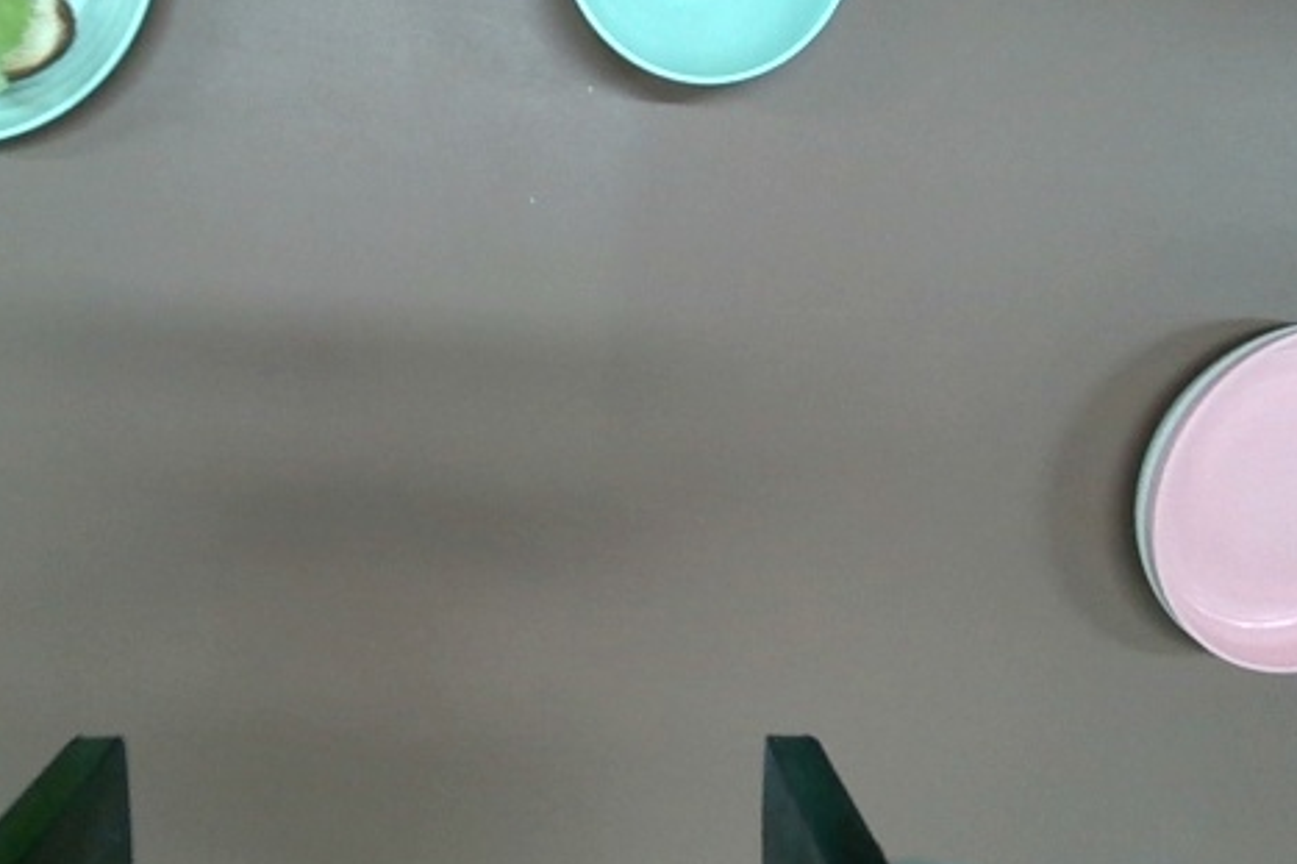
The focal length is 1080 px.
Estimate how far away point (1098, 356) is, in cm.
58.0
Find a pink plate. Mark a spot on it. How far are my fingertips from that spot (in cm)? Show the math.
Where the fingertips would meet: at (449, 761), depth ~ 16.4 cm
Pink plate: at (1270, 523), depth ~ 60.0 cm
Ahead = object depth - fingertip depth = 60.0 - 16.4 = 43.6 cm
Right of the fingertips ~ 43.4 cm
Down from the fingertips ~ 3.3 cm
Distance = sqrt(ahead**2 + right**2 + down**2) = sqrt(43.6**2 + 43.4**2 + 3.3**2) = 61.6 cm
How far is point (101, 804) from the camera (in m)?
0.141
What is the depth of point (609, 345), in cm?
55.3
